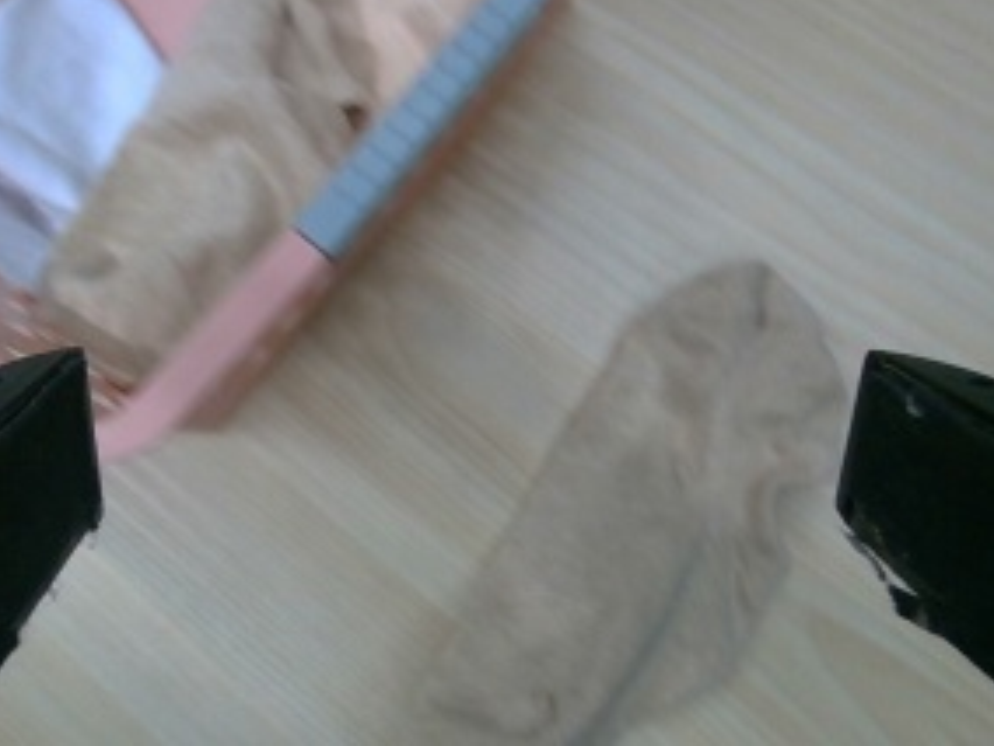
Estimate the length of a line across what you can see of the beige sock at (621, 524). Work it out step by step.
Real size ≈ 7.5 cm
Endpoints: (538, 473), (765, 612)
Size in the image = √((765 − 538)² + (612 − 473)²) = 266 px
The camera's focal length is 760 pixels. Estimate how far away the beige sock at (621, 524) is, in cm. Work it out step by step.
Depth = focal length × real size ÷ size in the image = 760 × 7.5 ÷ 266 = 21.4 cm
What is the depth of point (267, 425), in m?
0.237
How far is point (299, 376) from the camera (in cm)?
23.9
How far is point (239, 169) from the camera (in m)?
0.226
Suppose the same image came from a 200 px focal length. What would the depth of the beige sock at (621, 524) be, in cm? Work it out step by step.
Depth = focal length × real size ÷ size in the image = 200 × 7.5 ÷ 266 = 5.6 cm
